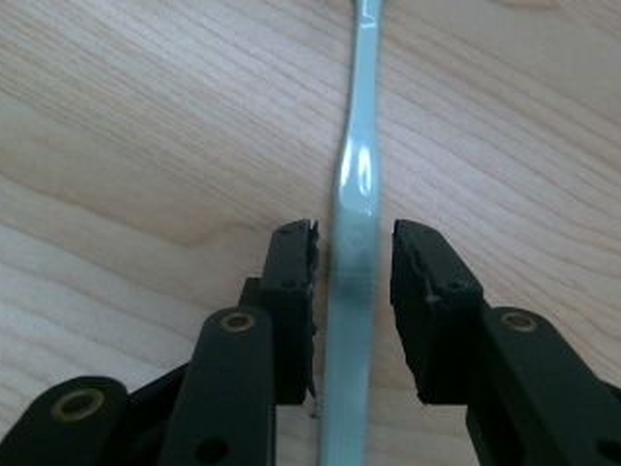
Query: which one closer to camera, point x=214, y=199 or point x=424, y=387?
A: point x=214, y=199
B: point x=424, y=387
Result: B
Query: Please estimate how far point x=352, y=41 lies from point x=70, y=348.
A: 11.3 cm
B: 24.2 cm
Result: A
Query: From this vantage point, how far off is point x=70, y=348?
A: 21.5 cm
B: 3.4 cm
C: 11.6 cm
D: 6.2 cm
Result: C
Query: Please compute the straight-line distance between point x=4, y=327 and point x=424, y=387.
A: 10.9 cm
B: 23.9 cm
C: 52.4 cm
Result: A
